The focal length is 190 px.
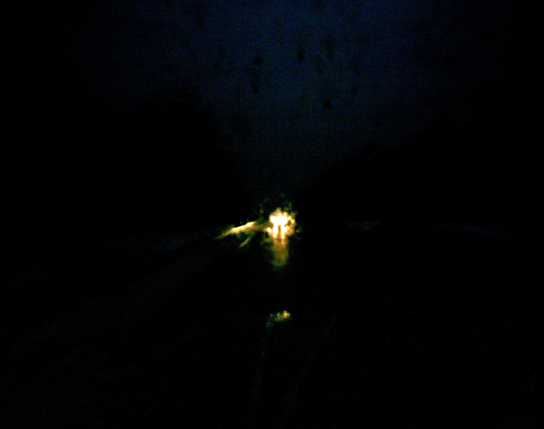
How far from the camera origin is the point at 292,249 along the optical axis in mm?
9177

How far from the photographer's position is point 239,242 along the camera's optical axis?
11.2 m

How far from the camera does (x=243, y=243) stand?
11589 millimetres

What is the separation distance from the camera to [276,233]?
18.4m

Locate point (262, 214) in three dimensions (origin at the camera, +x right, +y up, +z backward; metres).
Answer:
(-3.47, 0.69, -60.19)

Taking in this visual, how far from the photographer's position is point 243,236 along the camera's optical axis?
1364cm

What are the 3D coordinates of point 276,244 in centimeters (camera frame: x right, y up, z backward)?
(23, -162, -1112)

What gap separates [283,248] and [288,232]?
379 inches

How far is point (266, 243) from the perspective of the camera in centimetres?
1118

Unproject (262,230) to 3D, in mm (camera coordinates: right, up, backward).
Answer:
(-1062, -1464, -19889)

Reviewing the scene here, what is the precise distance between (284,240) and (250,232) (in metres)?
4.93

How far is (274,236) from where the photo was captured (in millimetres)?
15702

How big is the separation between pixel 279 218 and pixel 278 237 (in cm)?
1802

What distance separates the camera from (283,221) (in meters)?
32.4

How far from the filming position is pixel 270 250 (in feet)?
30.9
